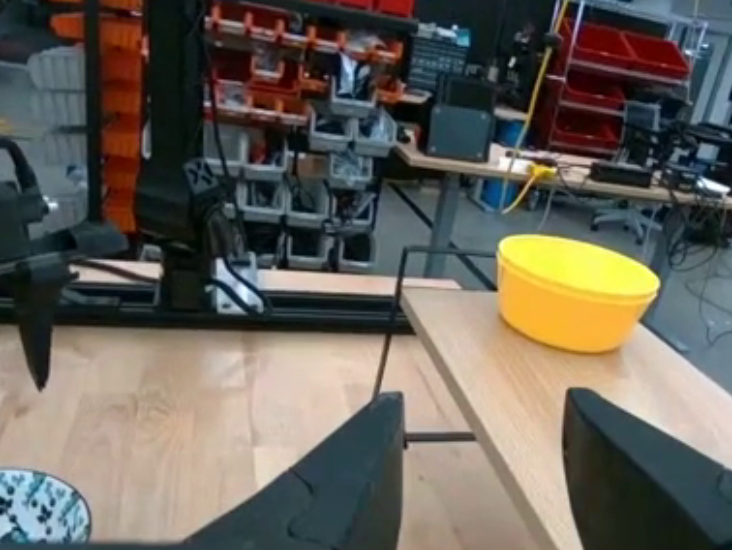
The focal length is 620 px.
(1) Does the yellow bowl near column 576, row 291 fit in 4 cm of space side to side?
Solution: No
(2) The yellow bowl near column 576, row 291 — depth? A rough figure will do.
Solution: ~41 cm
